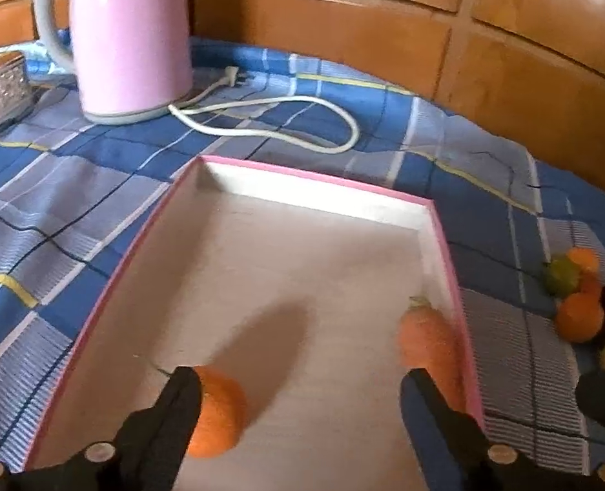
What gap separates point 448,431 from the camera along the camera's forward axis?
7.9cm

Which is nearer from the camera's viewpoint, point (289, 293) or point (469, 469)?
point (469, 469)

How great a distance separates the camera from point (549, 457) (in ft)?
0.55

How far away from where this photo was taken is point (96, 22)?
33.1cm

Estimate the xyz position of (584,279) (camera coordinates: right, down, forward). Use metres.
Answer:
(0.243, 0.026, 0.278)

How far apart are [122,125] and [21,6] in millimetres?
537

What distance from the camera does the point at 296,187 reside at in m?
0.30

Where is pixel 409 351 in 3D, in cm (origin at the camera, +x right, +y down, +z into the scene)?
(5.6, 5.5, 19.5)

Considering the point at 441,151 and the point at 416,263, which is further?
the point at 441,151

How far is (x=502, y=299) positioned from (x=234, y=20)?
0.50m

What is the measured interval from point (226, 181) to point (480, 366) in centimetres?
22.4

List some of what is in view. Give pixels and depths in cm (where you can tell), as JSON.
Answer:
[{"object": "orange", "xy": [219, 417], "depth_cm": 14.1}, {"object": "pink kettle", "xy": [129, 20], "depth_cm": 33.9}, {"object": "carrot", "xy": [432, 346], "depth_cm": 19.0}, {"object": "white cord", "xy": [270, 133]}]

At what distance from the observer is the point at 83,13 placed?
0.32 m

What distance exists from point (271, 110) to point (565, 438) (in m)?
0.44

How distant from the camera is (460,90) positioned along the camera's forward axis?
1.583 feet

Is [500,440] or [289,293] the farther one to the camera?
[289,293]

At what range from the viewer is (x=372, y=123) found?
0.47 metres

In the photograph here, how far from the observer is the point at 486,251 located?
0.31 m
